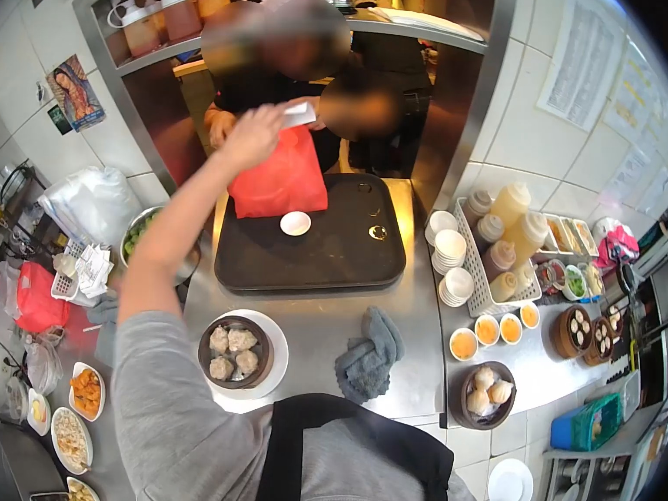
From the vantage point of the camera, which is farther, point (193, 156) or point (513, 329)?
point (193, 156)

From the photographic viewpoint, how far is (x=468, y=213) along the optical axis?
556 millimetres

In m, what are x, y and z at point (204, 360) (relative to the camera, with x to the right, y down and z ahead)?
(-0.240, 0.209, 0.431)

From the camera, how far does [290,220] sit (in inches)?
25.78

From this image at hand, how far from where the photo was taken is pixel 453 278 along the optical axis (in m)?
0.550

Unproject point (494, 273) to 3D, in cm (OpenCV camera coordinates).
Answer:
(34.0, 4.3, 48.9)

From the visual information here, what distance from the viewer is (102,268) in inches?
17.89

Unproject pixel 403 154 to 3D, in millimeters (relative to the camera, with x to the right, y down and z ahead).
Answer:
(517, -697, 1816)

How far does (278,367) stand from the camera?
1.594 feet

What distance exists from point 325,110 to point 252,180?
0.300 meters

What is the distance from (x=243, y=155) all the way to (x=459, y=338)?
0.553 metres

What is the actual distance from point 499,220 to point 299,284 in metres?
0.468

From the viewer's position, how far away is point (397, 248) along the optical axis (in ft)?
2.090

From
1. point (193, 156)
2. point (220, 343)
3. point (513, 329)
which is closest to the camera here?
point (220, 343)

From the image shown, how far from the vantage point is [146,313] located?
0.191 metres

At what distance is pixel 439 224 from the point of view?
0.614 meters

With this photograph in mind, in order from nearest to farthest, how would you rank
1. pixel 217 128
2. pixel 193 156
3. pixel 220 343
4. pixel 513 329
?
pixel 220 343, pixel 513 329, pixel 217 128, pixel 193 156

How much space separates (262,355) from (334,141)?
2.593 feet

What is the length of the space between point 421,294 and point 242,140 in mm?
496

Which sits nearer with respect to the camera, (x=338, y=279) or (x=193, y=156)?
(x=338, y=279)

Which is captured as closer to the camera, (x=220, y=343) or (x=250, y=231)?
(x=220, y=343)

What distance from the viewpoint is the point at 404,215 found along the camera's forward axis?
690 mm

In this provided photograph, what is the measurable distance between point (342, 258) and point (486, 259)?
328mm
